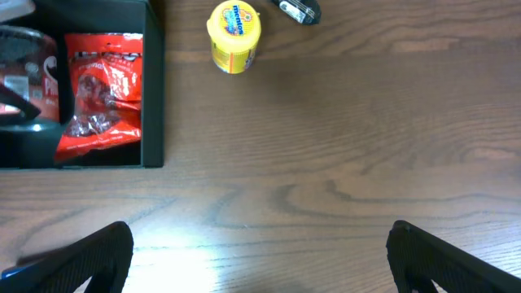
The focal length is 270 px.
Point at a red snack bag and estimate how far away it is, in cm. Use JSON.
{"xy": [106, 60], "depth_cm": 30.7}
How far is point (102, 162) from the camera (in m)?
0.320
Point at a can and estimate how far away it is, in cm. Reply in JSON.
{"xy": [234, 21], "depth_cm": 27.9}
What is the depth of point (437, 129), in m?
0.401
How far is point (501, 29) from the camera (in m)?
0.430
